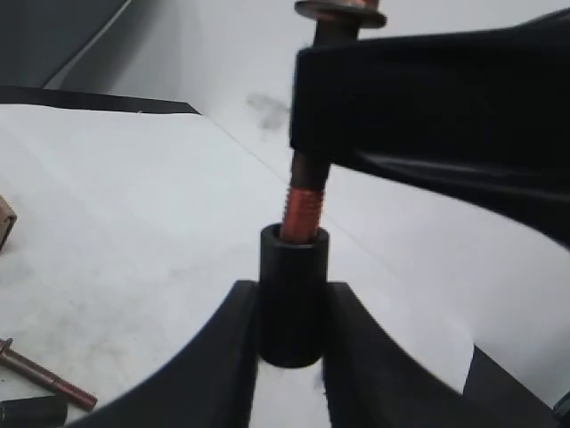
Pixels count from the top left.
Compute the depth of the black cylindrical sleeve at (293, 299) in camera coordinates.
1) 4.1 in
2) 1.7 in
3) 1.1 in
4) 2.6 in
1
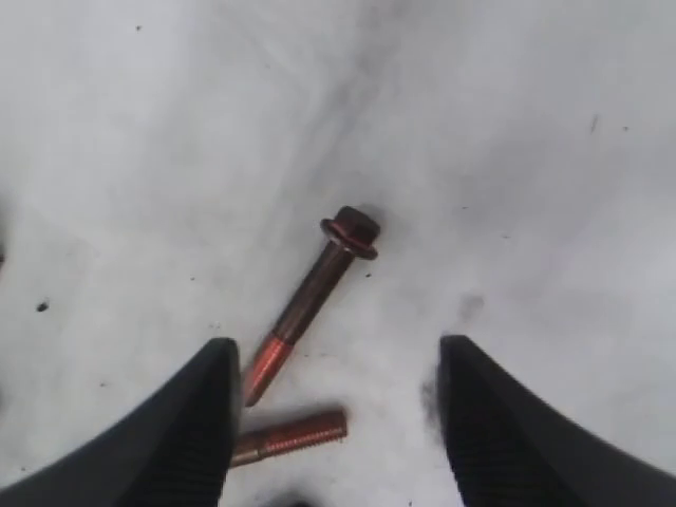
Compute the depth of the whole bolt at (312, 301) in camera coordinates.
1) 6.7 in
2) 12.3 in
1
